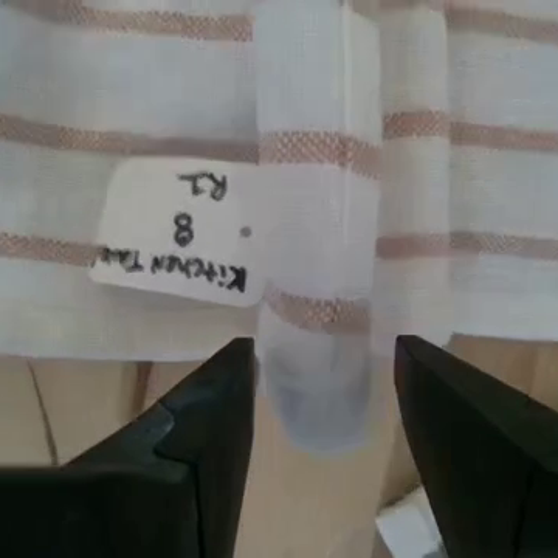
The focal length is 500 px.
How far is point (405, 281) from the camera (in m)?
0.14
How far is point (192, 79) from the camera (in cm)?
13.3
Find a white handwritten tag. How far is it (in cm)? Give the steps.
Position in the image: (172, 247)
Endpoints: (174, 295), (191, 158)
Apparent size = sqrt((191 - 174)**2 + (295 - 158)**2) = 138 px
Real size ~ 3.6 cm
Distance from the camera = focal length * real size / apparent size = 500 * 3.6 / 138 = 13.0 cm
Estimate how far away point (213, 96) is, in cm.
13.4
